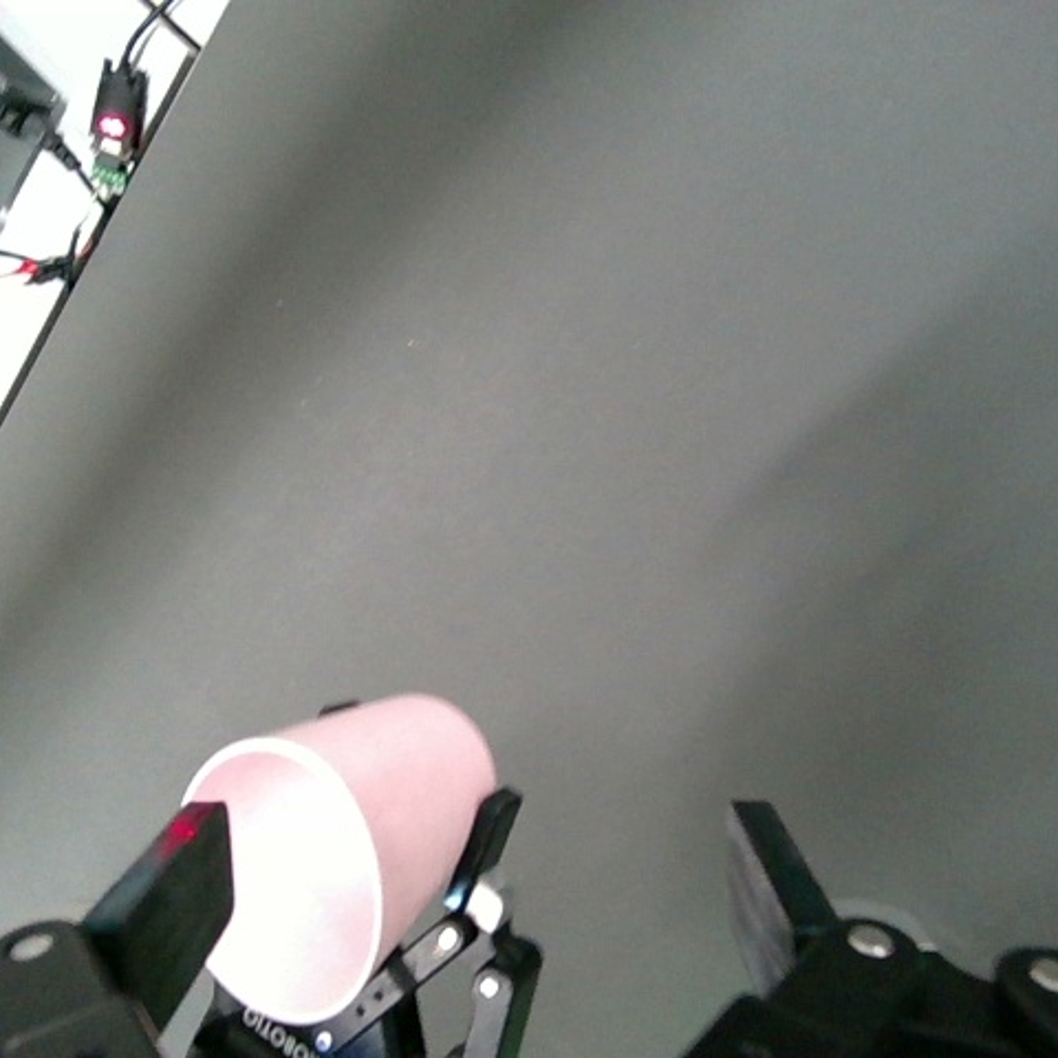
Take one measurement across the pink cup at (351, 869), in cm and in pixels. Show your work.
Real span: about 7.1 cm
Endpoints: (309, 723), (379, 961)
Apparent span = sqrt((379 - 309)^2 + (961 - 723)^2) = 248 px
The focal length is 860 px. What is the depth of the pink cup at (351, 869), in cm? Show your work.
Distance = focal length * real span / apparent span = 860 * 7.1 / 248 = 24.6 cm
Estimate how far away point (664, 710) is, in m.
0.641
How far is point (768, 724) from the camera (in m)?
0.624
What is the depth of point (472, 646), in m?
0.665
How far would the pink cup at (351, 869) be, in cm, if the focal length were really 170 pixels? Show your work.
Distance = focal length * real span / apparent span = 170 * 7.1 / 248 = 4.9 cm
